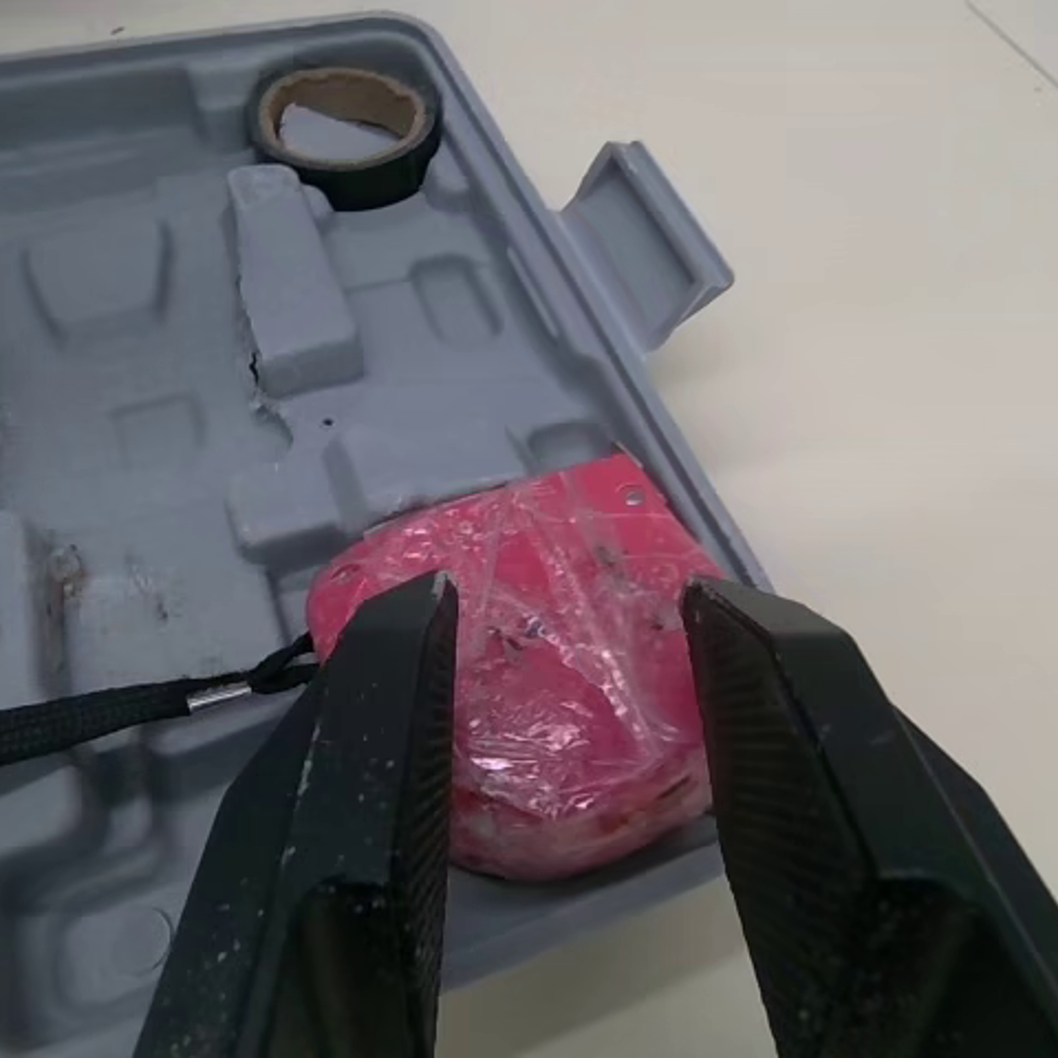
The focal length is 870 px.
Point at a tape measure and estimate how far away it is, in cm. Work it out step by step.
Position in the image: (560, 664)
Edge pixels: (447, 504), (665, 833)
Size in pixels = √((665 − 447)² + (833 − 504)²) = 395 px
True size ≈ 5.7 cm
Distance = focal length × true size ÷ size in pixels = 870 × 5.7 ÷ 395 = 12.6 cm
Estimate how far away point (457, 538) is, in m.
0.132
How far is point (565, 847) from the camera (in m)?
0.106
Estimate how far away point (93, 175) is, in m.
0.189
